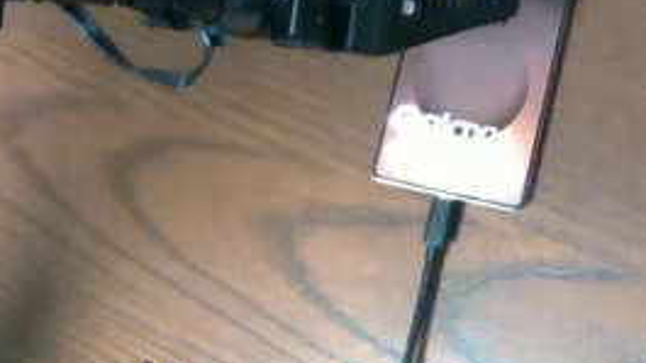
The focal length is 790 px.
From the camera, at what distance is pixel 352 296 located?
402mm

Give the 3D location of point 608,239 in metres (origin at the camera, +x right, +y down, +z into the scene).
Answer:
(0.131, 0.028, 0.351)

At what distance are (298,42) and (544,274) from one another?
0.160m

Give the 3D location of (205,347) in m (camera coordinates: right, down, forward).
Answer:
(-0.058, 0.085, 0.433)

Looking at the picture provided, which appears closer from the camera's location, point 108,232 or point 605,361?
point 605,361

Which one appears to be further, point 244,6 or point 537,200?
point 537,200

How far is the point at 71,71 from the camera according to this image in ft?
1.641

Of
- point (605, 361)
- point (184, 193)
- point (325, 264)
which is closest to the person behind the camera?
point (605, 361)

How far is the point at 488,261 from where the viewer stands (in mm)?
374

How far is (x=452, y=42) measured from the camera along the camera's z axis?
0.392 meters

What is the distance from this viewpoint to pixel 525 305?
36.4 centimetres

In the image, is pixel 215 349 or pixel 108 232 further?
pixel 108 232

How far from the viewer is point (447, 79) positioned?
1.283 ft

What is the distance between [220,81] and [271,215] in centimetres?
8.4

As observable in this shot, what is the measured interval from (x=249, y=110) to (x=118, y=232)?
100 millimetres

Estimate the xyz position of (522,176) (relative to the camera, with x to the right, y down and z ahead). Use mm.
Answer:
(95, -2, 367)

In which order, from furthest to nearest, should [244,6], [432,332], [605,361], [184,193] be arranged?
[184,193] → [432,332] → [605,361] → [244,6]

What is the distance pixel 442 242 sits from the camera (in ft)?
1.246

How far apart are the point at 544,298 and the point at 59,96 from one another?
310 millimetres

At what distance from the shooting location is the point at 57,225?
19.13 inches

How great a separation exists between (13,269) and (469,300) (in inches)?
10.60

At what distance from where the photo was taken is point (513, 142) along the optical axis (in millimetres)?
371

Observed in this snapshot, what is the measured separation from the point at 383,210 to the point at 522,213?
0.233 feet
